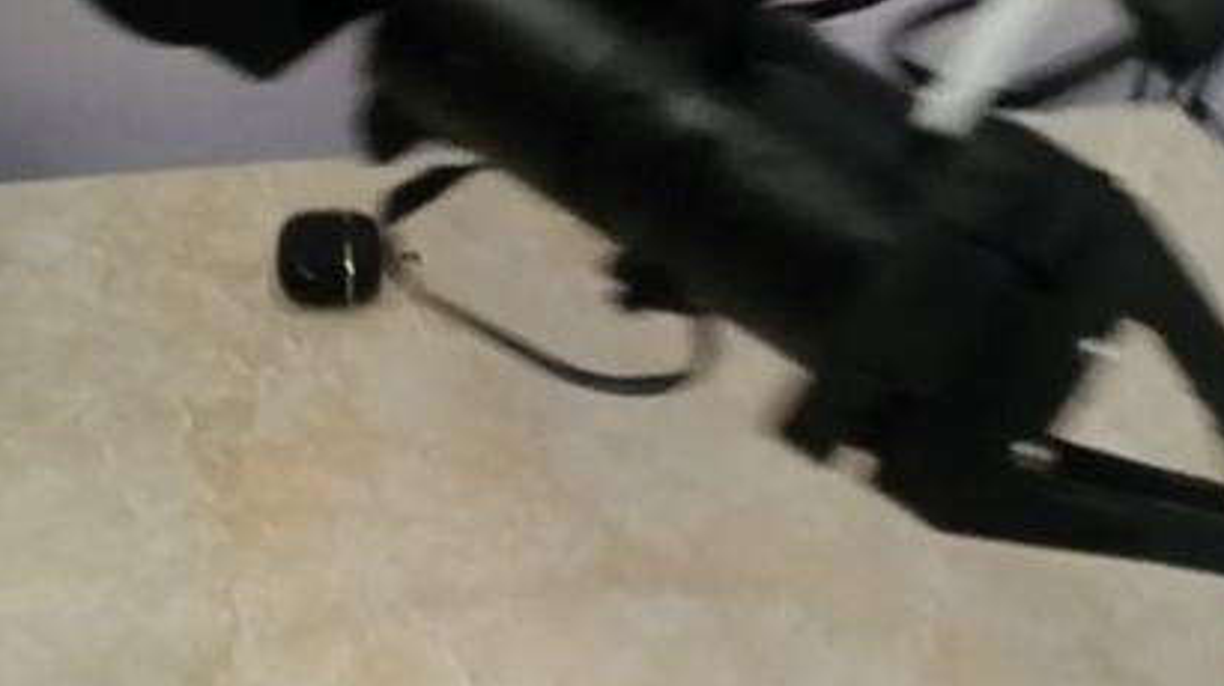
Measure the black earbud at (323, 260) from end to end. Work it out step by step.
Real span ≈ 4.5 cm
Edge pixels: (279, 260), (386, 260)
Span in the image = 386 - 279 = 107 px
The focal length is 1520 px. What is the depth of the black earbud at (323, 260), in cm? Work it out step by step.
Distance = focal length × real span / span in the image = 1520 × 4.5 / 107 = 63.9 cm
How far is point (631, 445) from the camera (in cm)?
57.7
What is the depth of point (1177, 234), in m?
0.757
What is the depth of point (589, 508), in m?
0.545
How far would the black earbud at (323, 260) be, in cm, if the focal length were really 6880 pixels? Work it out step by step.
Distance = focal length × real span / span in the image = 6880 × 4.5 / 107 = 289.3 cm
